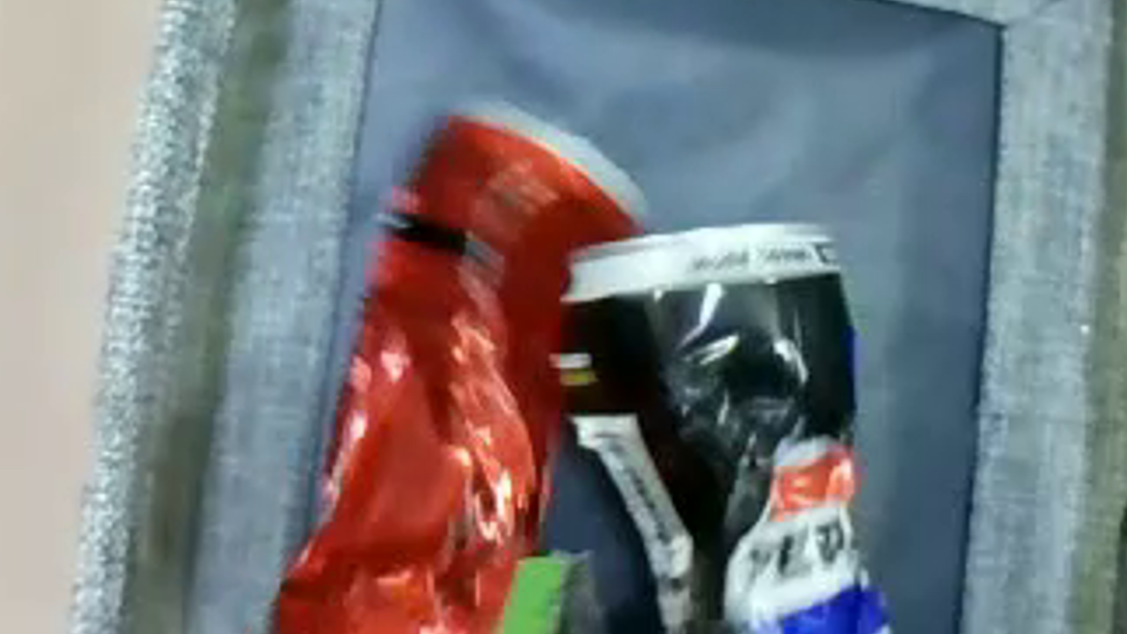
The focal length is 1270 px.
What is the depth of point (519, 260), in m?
0.259
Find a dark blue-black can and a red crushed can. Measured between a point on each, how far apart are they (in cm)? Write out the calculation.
Dark blue-black can: at (740, 541), depth ≈ 22.9 cm
Red crushed can: at (435, 453), depth ≈ 25.5 cm
Gap in the image plane ≈ 6.1 cm
Depth gap = 25.5 − 22.9 = 2.6 cm
Distance = √(gap in the image plane² + depth gap²) = √(6.1² + 2.6²) = 6.6 cm
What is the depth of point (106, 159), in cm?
30.0
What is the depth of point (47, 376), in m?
0.291
